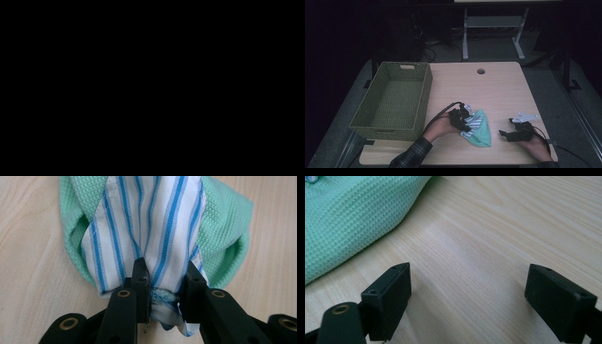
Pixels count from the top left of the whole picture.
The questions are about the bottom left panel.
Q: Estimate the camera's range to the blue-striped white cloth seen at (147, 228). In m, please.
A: 0.083 metres or so.
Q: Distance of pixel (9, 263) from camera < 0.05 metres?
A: No
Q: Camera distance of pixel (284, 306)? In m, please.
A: 0.144 metres from the camera.
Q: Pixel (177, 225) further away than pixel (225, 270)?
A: No
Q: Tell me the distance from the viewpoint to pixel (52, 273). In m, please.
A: Close to 0.115 metres.
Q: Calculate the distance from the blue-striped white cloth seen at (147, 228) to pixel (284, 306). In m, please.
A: Approximately 0.156 metres.
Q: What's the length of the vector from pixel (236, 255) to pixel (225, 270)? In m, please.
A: approx 0.024 metres
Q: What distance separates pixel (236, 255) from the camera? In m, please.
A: 0.132 metres.
